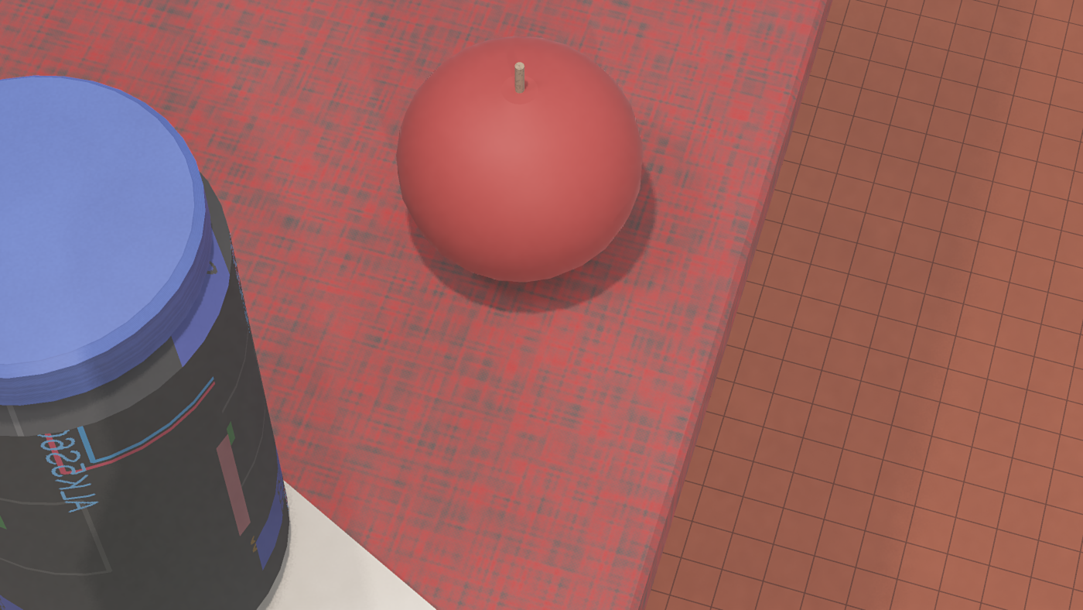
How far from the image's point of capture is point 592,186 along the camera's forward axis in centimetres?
55.6

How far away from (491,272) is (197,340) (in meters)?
0.155

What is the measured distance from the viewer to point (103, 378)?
41.5cm

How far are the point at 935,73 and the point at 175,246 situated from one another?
108.0 cm

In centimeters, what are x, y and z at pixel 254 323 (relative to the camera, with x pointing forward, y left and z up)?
(59.1, 8.2, -0.5)

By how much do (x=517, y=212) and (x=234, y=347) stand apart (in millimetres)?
122

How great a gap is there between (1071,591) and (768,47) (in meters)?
0.677

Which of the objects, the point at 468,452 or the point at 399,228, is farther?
the point at 399,228

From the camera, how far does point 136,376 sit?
0.422 metres

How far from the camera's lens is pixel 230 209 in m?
0.612

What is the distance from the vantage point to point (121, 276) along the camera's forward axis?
1.361 feet

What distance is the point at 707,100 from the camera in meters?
0.634

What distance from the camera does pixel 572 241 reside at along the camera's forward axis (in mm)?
562

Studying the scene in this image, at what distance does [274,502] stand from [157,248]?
119 millimetres

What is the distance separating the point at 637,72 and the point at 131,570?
0.244 metres

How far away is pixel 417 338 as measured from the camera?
58.9 centimetres

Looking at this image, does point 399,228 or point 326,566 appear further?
point 399,228

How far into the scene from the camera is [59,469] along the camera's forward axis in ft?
1.416

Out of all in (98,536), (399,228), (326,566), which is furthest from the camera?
(399,228)

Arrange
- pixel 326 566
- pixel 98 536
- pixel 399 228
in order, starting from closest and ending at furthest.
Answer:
pixel 98 536 → pixel 326 566 → pixel 399 228

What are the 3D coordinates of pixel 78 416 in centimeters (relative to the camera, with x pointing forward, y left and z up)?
(41.9, 9.4, -2.2)

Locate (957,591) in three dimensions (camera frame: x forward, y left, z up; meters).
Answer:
(1.226, -0.246, -0.169)

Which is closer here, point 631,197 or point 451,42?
point 631,197
